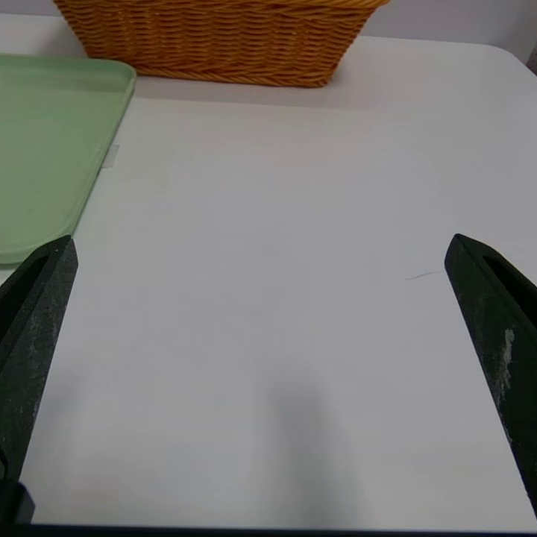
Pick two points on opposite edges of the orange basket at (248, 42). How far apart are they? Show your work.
True span ≈ 23.2 cm
Opposite edges: (82, 43), (350, 43)
Span in the image = 350 - 82 = 268 px
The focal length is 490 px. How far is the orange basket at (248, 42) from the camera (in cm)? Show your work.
Depth = focal length × true span / span in the image = 490 × 23.2 / 268 = 42.4 cm
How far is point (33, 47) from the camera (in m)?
0.48
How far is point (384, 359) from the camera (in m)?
0.22
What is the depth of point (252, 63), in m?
0.42
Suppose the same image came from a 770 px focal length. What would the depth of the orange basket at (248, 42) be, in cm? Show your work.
Depth = focal length × true span / span in the image = 770 × 23.2 / 268 = 66.7 cm
